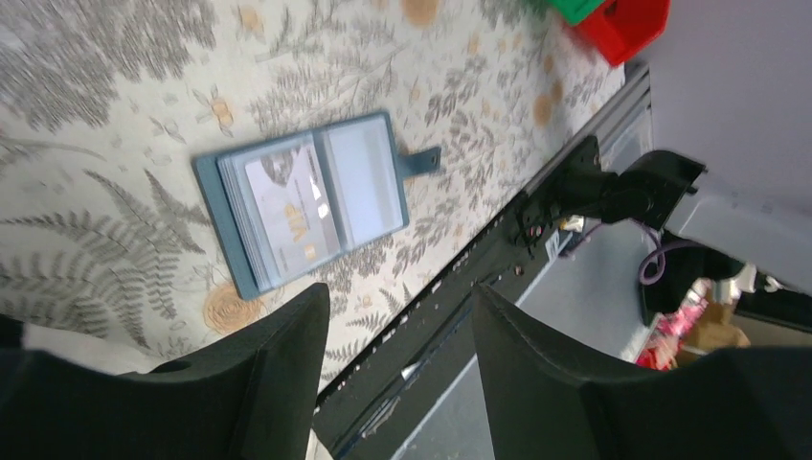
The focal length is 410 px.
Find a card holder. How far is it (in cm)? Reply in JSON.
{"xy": [303, 191], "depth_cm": 29.6}
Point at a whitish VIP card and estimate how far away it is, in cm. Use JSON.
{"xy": [282, 172], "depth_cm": 28.3}
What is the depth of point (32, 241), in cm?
21.1
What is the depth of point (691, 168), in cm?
43.6
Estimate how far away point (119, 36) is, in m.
0.220
